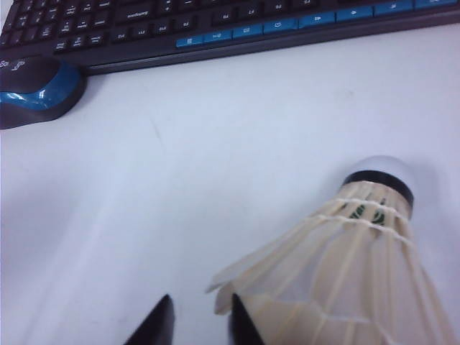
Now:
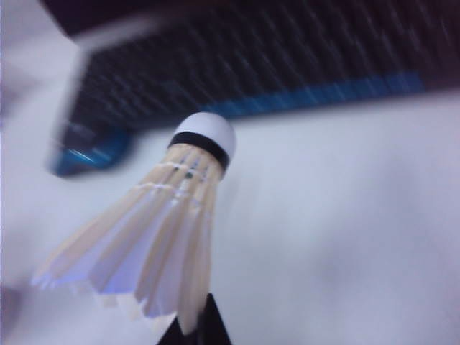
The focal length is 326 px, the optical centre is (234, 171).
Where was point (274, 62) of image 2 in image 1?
out of view
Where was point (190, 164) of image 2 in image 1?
moved
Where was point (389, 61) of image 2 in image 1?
out of view
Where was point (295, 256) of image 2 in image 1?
[300, 205]
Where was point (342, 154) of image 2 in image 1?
[349, 81]
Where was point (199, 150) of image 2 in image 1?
moved
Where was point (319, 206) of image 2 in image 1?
[326, 143]
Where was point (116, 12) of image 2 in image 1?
out of view
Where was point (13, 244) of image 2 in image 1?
out of view
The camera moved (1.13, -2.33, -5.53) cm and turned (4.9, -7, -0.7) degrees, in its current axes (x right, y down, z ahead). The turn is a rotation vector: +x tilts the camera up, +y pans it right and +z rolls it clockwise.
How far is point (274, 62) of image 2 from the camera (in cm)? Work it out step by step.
Match in image 1: out of view, so can't triangulate
Depth by eye ≈ 29.6 cm
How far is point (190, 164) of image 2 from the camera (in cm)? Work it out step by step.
Match in image 1: it moved, so can't triangulate
Depth by eye ≈ 11.1 cm
